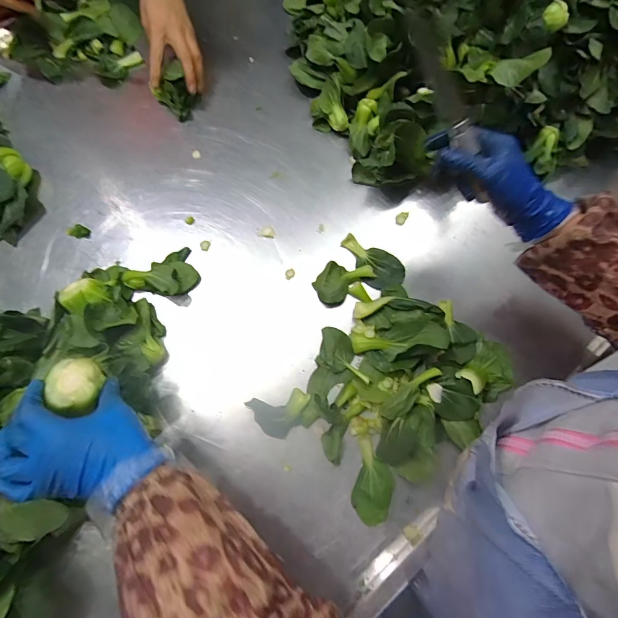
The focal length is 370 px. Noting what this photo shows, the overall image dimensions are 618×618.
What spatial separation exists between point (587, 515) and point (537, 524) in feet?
0.108

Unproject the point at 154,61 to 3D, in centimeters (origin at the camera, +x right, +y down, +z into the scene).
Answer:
(-23.6, -38.0, 54.4)

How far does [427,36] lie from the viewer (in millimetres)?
495

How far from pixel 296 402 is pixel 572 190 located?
0.525 meters

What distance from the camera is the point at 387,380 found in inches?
19.07

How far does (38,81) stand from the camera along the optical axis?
617 mm

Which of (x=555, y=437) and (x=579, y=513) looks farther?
(x=555, y=437)

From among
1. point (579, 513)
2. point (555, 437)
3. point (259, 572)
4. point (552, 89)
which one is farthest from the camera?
point (552, 89)

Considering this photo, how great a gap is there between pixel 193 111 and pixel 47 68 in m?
0.264

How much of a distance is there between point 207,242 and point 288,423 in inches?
10.91

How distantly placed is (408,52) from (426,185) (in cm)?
18.5

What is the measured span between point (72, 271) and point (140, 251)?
0.096 meters

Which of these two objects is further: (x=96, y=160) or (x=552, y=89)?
(x=96, y=160)

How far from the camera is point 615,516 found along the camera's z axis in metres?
0.189

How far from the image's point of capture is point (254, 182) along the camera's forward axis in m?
0.575

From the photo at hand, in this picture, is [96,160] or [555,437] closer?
[555,437]

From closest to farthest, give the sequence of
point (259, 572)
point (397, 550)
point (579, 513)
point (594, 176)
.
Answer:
point (579, 513) → point (259, 572) → point (397, 550) → point (594, 176)

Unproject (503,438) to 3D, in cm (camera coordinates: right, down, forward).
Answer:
(16.1, 10.5, 31.9)

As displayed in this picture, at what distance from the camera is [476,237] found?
1.764ft

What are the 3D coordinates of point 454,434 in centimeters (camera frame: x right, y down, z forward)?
(17.5, 14.8, 46.3)

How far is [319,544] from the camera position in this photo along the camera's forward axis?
1.471 ft

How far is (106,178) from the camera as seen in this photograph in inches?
22.61

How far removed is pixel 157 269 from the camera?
1.682 ft
